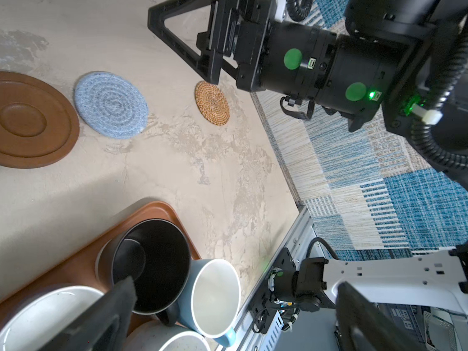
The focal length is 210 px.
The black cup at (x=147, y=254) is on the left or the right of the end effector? Left.
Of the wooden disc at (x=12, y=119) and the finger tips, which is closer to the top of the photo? The wooden disc at (x=12, y=119).
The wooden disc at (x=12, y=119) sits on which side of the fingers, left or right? Left.
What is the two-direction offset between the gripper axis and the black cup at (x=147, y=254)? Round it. Left: 12cm / down: 14cm.
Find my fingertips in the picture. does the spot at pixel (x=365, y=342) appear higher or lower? Lower.
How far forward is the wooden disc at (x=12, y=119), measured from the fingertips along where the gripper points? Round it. Approximately 19cm.
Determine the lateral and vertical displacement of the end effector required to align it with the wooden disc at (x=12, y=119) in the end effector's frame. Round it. Left: 26cm / up: 3cm.
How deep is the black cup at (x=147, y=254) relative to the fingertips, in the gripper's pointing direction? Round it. Approximately 16cm.
